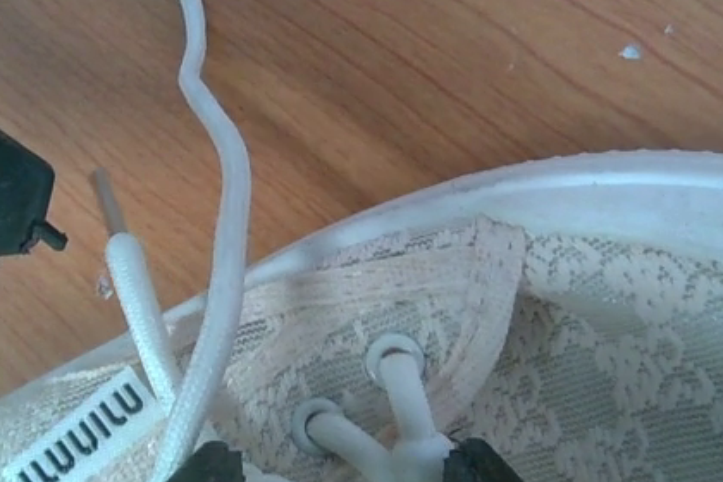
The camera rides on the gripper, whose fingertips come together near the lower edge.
Is the shoe at pixel <649, 322> leftwards compared to the claw?
No.

Quick one: in the hand's frame, is the shoe at pixel <649, 322> up or down from the tool line, and how far, in m?
0.017 metres up.

Measured only along the gripper's pointing direction, how far away from the fingertips is the shoe at pixel <649, 322>, in m?
0.014 metres.

